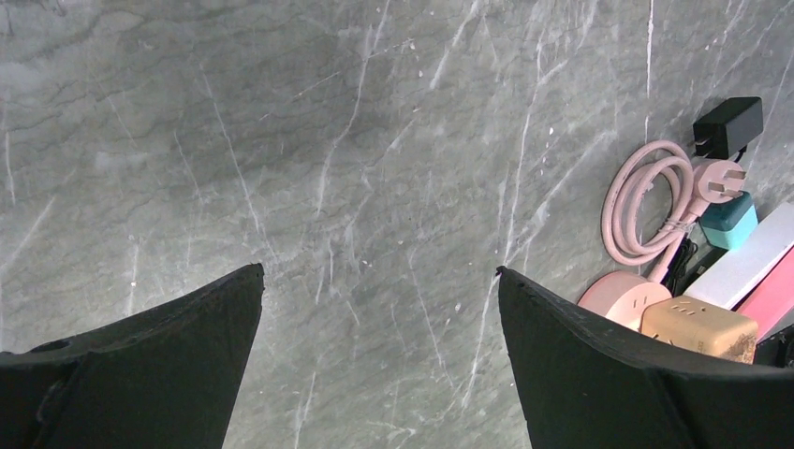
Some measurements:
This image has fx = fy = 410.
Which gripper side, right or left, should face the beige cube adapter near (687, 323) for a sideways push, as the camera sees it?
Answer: right
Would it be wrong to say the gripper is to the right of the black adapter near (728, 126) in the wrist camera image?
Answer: yes
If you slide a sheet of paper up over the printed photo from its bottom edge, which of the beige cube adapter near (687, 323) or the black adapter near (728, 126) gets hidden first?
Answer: the beige cube adapter
